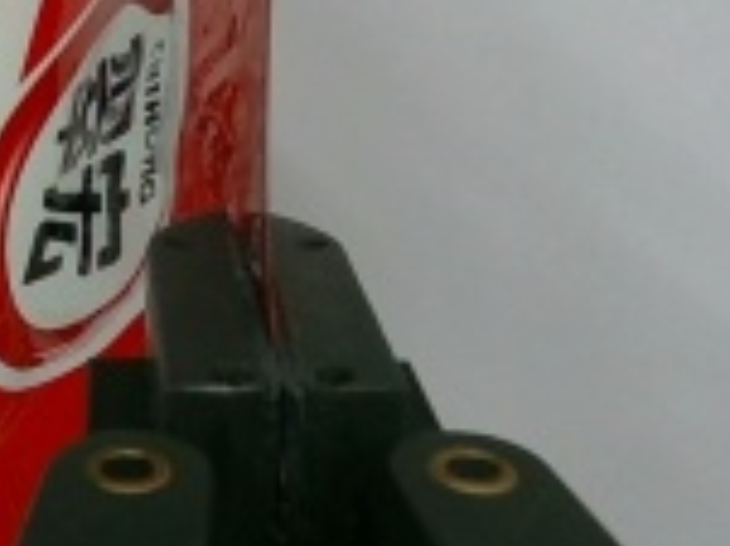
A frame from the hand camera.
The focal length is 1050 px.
Relative to the camera, the surface at x=268, y=292 sits at a depth of 10 cm.
The straight-line distance between the surface at x=693, y=326 and the surface at x=568, y=137 is 5 cm.
The vector from the surface at x=200, y=437 to the surface at x=466, y=446 has a length of 2 cm.
The estimated depth of the surface at x=394, y=99 from the camera is 24 cm.
